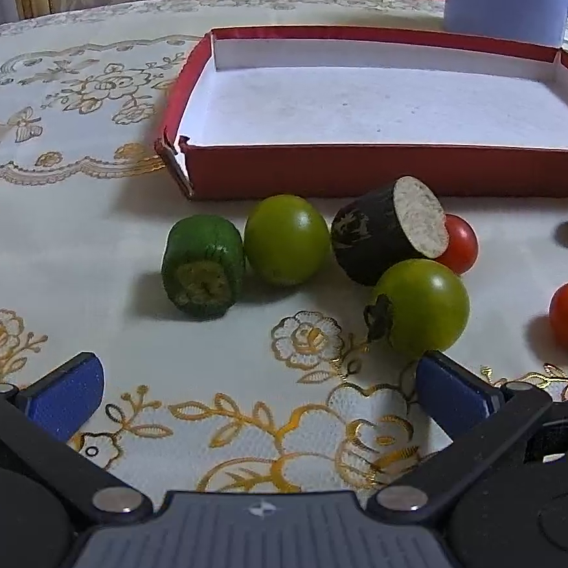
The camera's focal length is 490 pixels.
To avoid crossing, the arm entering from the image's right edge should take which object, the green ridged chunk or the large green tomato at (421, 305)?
The large green tomato.

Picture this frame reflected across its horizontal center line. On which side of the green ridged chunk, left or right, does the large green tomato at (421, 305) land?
Right.

